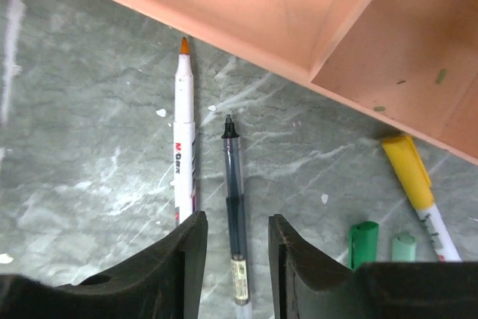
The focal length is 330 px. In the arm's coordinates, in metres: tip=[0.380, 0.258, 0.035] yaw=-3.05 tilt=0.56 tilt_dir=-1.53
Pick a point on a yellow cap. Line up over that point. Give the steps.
Yellow cap: pixel (399, 147)
Where the gripper would land: (238, 207)
Gap right in the image ~ 0.077 m
Gap up in the image ~ 0.031 m
Image right, in the arm's axes = (cos(yaw), sin(yaw)) = (cos(-3.05), sin(-3.05)) = (-0.996, -0.091)
Image up, in the arm's axes = (-sin(yaw), cos(yaw)) = (0.091, -0.996)
Move = gap right * image right + gap up * image up = 0.077 * (-0.996, -0.091) + 0.031 * (0.091, -0.996) = (-0.074, -0.038) m
Goal = tip + move = (0.380, 0.258) + (-0.074, -0.038) = (0.306, 0.220) m
Length of the move = sqrt((-0.074)**2 + (-0.038)**2) = 0.083 m
Already lined up (within 0.02 m)? 0.083 >= 0.02, so no
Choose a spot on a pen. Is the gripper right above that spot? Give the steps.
Pen: pixel (229, 136)
Where the gripper would land: (238, 207)
Gap right in the image ~ -0.004 m
Gap up in the image ~ 0.036 m
Image right, in the arm's axes = (cos(yaw), sin(yaw)) = (cos(-3.05), sin(-3.05)) = (-0.996, -0.091)
Image up, in the arm's axes = (-sin(yaw), cos(yaw)) = (0.091, -0.996)
Move = gap right * image right + gap up * image up = -0.004 * (-0.996, -0.091) + 0.036 * (0.091, -0.996) = (0.007, -0.035) m
Goal = tip + move = (0.380, 0.258) + (0.007, -0.035) = (0.387, 0.223) m
Length of the move = sqrt(0.007**2 + (-0.035)**2) = 0.036 m
Lined up (within 0.02 m)? 0.036 >= 0.02, so no
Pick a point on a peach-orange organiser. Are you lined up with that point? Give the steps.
Peach-orange organiser: pixel (445, 66)
Where the gripper would land: (238, 207)
Gap right in the image ~ 0.098 m
Gap up in the image ~ 0.068 m
Image right, in the arm's axes = (cos(yaw), sin(yaw)) = (cos(-3.05), sin(-3.05)) = (-0.996, -0.091)
Image up, in the arm's axes = (-sin(yaw), cos(yaw)) = (0.091, -0.996)
Move = gap right * image right + gap up * image up = 0.098 * (-0.996, -0.091) + 0.068 * (0.091, -0.996) = (-0.091, -0.077) m
Goal = tip + move = (0.380, 0.258) + (-0.091, -0.077) = (0.289, 0.181) m
Length of the move = sqrt((-0.091)**2 + (-0.077)**2) = 0.119 m
Lined up (within 0.02 m)? 0.119 >= 0.02, so no
